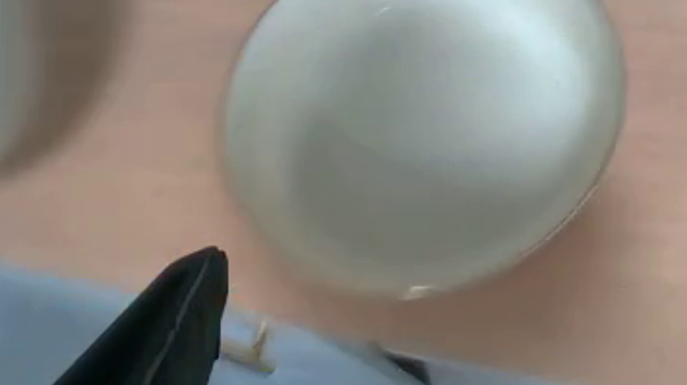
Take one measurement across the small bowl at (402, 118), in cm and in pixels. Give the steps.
Real size ≈ 15.7 cm
Edge pixels: (225, 118), (622, 118)
Apparent size = 622 - 225 = 397 px
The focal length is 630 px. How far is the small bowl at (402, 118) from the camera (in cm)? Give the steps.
Distance = focal length × real size / apparent size = 630 × 15.7 / 397 = 24.9 cm
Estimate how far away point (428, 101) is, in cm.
25.0
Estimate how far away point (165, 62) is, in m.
0.28
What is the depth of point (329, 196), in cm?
24.3
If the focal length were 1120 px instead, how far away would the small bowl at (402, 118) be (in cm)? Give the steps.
Distance = focal length × real size / apparent size = 1120 × 15.7 / 397 = 44.3 cm
